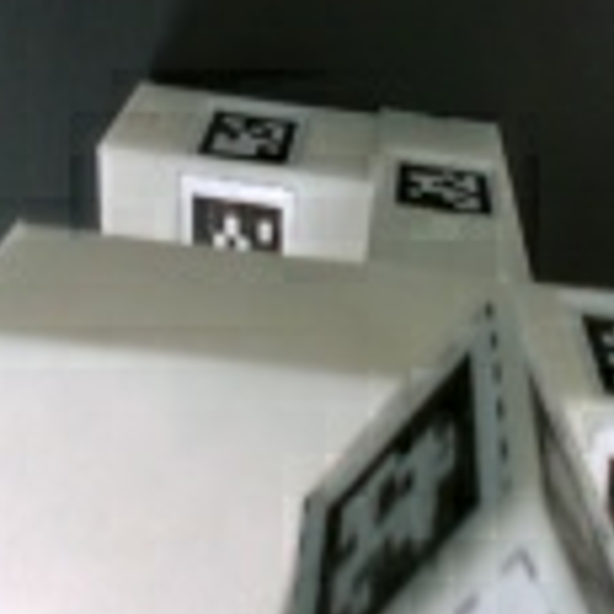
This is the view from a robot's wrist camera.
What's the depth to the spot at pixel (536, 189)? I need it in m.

0.211 m

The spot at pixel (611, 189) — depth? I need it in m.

0.209 m

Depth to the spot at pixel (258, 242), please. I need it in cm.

19.0 cm

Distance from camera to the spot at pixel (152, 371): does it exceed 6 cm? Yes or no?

Yes

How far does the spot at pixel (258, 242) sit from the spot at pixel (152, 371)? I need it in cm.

6.6 cm

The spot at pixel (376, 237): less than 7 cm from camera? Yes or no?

No

